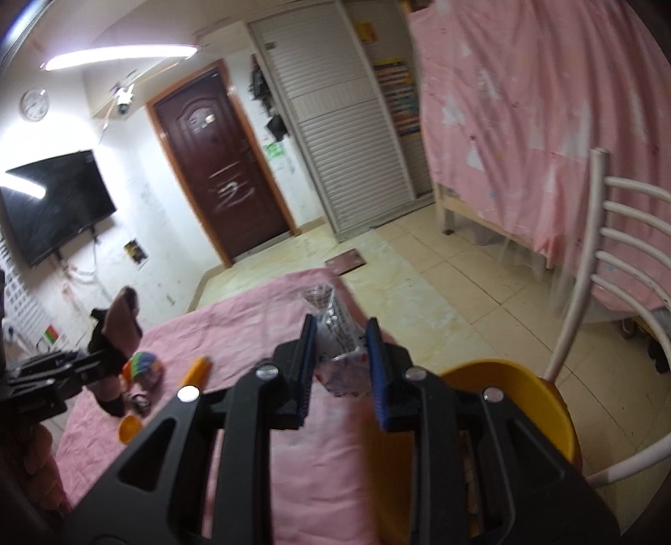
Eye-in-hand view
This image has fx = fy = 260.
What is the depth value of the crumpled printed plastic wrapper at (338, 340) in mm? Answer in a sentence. That's 109 millimetres.
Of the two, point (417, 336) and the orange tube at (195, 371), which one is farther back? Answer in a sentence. My answer is point (417, 336).
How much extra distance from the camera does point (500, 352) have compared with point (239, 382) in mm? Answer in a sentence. I'd say 787 millimetres.
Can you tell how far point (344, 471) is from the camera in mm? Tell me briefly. Maybe 130 millimetres.
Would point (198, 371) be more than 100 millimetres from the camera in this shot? Yep
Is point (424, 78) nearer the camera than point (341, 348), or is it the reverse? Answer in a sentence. Point (341, 348) is nearer.
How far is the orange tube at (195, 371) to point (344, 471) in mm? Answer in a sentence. My estimate is 200 millimetres.
